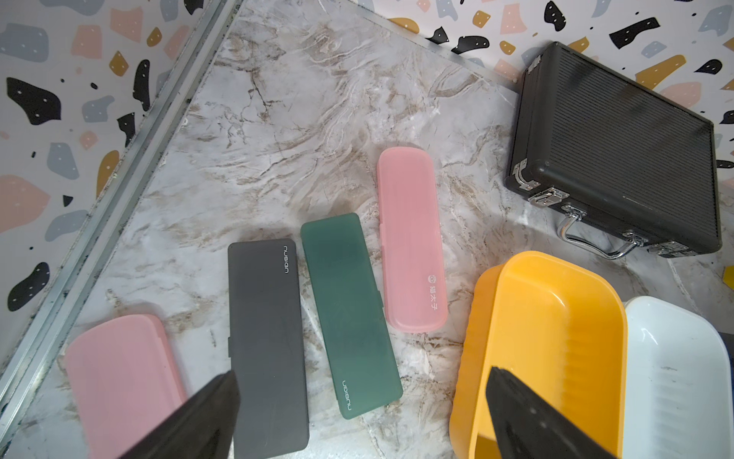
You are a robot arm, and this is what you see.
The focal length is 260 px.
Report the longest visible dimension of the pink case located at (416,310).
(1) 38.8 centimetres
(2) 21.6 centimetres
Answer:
(2)
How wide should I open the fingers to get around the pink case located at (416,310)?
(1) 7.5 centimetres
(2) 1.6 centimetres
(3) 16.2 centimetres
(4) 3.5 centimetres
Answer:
(1)
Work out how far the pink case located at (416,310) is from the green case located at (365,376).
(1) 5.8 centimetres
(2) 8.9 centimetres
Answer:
(2)
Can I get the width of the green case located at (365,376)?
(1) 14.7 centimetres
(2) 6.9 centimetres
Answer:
(2)
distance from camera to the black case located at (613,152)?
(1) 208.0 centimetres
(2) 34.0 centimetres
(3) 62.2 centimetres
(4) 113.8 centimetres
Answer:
(2)
